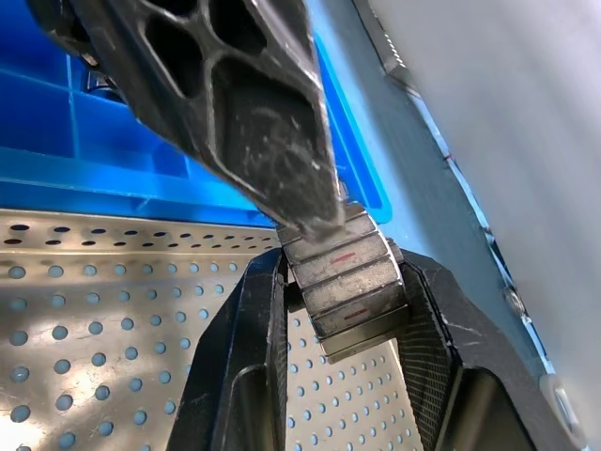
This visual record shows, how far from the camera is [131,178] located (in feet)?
0.506

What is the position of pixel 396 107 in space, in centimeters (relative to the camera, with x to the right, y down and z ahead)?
(16.7, -20.5, 62.1)

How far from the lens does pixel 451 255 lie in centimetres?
48.8

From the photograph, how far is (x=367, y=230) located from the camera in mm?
88

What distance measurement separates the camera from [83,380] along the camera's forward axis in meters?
0.161

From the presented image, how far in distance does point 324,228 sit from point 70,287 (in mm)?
157

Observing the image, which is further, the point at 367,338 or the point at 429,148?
the point at 429,148

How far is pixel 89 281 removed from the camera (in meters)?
0.181

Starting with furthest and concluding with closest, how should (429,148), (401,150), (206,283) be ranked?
1. (429,148)
2. (401,150)
3. (206,283)

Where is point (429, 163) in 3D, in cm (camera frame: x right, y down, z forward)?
(21.5, -10.6, 60.0)

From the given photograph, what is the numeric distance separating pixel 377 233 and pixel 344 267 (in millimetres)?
12

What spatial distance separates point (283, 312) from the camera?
77mm

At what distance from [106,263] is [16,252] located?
3.9cm

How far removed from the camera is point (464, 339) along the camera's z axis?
0.062 meters

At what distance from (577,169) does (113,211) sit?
1.895ft

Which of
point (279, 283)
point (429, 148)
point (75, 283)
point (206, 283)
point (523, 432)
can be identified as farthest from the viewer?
point (429, 148)

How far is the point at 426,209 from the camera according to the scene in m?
0.502

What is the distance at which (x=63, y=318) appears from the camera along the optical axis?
0.166 m

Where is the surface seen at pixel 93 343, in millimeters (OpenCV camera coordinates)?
(-95, 53, 170)

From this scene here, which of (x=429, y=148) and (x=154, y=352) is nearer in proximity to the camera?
(x=154, y=352)

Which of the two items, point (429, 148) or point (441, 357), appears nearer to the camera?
point (441, 357)

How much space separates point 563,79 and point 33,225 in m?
0.630

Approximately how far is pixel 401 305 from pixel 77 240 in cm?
15.4
